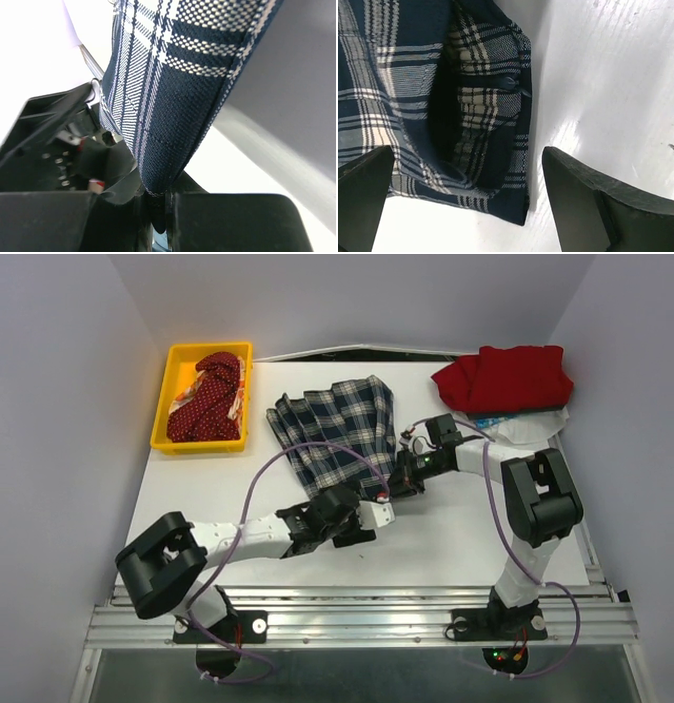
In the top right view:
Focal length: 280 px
**Would you say the plaid skirt located at (355, 52) is left or right of the gripper?**
Left

**If the hand keeps moving straight where it points, how far until the fingertips are level with the plaid skirt located at (355, 52)?**
8.8 cm

